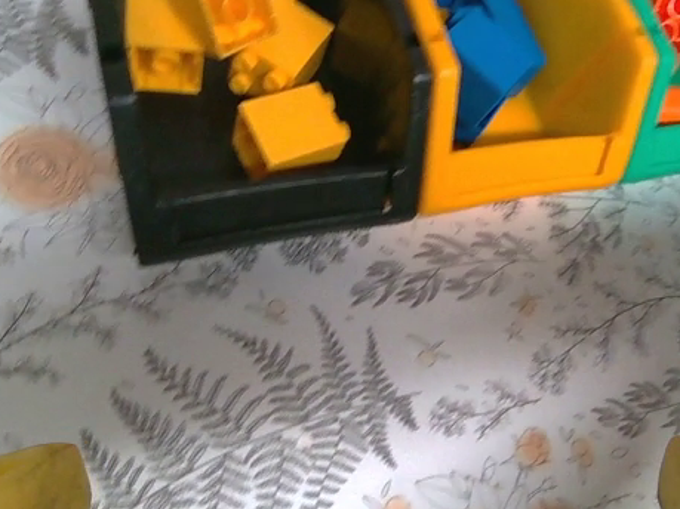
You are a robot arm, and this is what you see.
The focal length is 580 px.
depth of the containers @ (520, 173) -> 27.0 cm.
Does the camera see the spot at (151, 360) from a shorter distance than the spot at (571, 25)? Reply YES or NO. -> YES.
Judging by depth only, is the spot at (488, 471) nearer to the viewer than the spot at (590, 101)? Reply YES or NO. -> YES.
